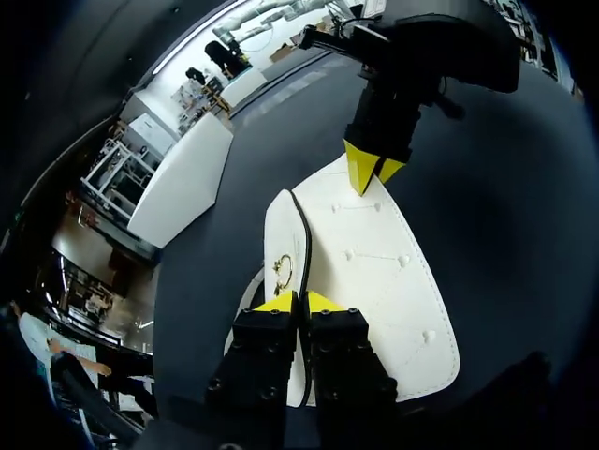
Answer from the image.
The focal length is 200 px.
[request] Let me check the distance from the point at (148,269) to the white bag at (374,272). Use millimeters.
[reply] About 4071mm, straight-line.
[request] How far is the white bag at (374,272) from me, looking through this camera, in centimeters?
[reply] 12.2cm or so.
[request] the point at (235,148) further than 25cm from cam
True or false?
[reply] True.
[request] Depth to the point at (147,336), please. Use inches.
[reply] Depth: 73.7in.
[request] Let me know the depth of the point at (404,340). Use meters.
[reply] Maybe 0.088m.
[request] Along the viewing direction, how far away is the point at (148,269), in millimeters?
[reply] Maybe 2865mm.
